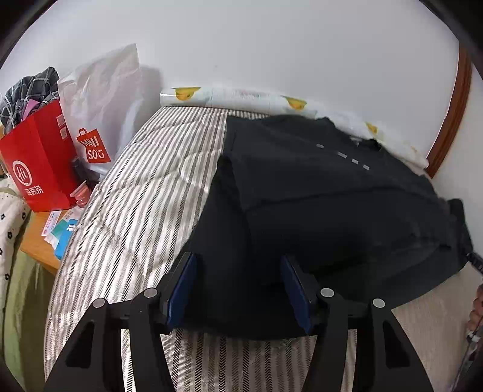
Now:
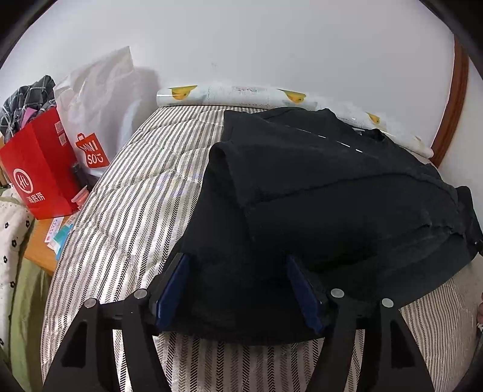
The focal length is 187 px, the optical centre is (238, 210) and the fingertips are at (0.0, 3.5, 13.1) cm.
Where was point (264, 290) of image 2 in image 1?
[263, 291]
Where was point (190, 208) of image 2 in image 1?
[194, 211]
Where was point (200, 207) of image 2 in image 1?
[206, 211]
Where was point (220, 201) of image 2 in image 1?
[224, 206]
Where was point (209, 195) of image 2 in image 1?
[215, 200]
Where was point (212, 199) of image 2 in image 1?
[217, 204]
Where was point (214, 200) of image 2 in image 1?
[219, 205]
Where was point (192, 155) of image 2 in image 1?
[195, 158]
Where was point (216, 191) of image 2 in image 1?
[221, 196]
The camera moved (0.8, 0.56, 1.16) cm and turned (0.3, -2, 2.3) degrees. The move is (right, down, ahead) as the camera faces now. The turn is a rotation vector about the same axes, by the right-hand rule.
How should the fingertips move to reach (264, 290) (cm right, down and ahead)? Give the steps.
Match in image 1: (263, 291)
Lens distortion: small
Corrected for the turn = (263, 291) rotated by (-0.3, 2, -2.3) degrees = (273, 291)
Parallax in x = 273 - 264 = 9 px, too small to triangulate
Depth ~ 11.1 cm
Right of the camera ~ 1.7 cm
Down from the camera ~ 5.1 cm
From the fingertips = (right, down, depth) - fingertips = (1.7, 5.1, 11.1) - (0.0, 3.5, 13.1) = (1.7, 1.6, -2.0) cm
Would closing now pinch that exact spot? maybe
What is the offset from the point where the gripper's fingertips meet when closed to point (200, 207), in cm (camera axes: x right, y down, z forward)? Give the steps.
Match in image 1: (206, 211)
Lens distortion: small
Corrected for the turn = (206, 211) rotated by (-0.3, 2, -2.3) degrees = (213, 213)
Parallax in x = 213 - 200 = 13 px
Pixels from centre = 213 - 238 = -25 px
Depth = (focal length * move right - pixels from centre * move ahead) / parallax = (187 * 0.8 - (-25) * 1.16) / 13 = (149.6 - (-29)) / 13 = 178.6 / 13 = 13.7 cm
Right of the camera = (x - centre x) * depth / focal length = (200 - 238) * 13.7 / 187 = -2.8 cm
Down from the camera = (y - centre y) * depth / focal length = (207 - 210) * 13.7 / 187 = -0.2 cm
From the fingertips = (right, down, depth) - fingertips = (-2.8, -0.2, 13.7) - (0.0, 3.5, 13.1) = (-2.8, -3.7, 0.6) cm
Would closing now pinch that exact spot? no
